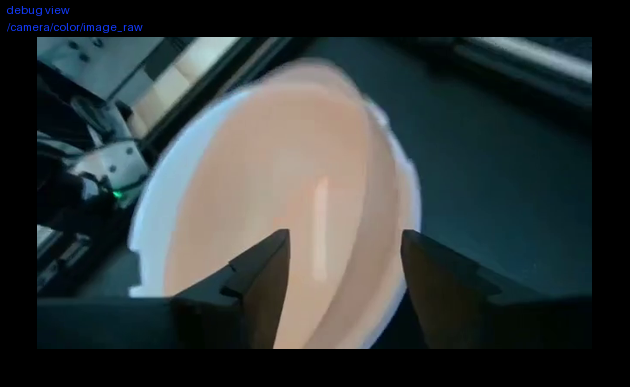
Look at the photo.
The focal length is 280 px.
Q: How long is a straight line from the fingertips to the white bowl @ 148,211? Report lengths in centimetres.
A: 14.7 centimeters
